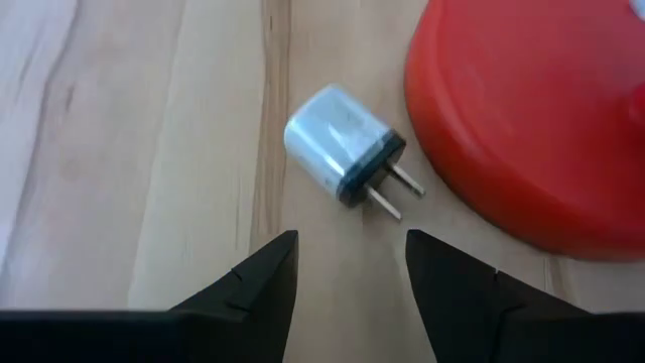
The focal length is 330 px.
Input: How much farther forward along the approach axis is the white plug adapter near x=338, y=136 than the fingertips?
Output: Roughly 0.3 in ahead of the tips.
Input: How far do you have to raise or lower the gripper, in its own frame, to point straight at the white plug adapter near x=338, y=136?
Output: Shift 1.3 in up.
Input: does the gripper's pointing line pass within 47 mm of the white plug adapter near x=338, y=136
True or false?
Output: true
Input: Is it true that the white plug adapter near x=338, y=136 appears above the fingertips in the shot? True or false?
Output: True.
